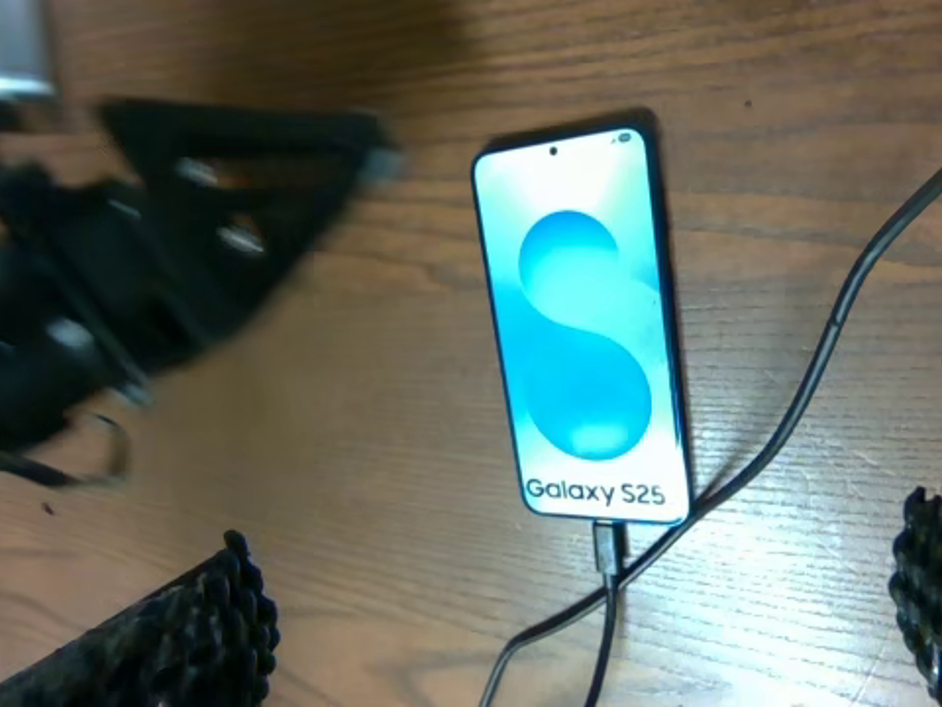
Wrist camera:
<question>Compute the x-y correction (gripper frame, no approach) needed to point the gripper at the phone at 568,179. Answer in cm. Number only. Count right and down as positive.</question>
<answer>[0.2, -3.0]</answer>
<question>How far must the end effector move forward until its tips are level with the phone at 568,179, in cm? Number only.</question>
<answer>17.5</answer>
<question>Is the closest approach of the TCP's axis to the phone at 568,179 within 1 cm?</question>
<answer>Nope</answer>
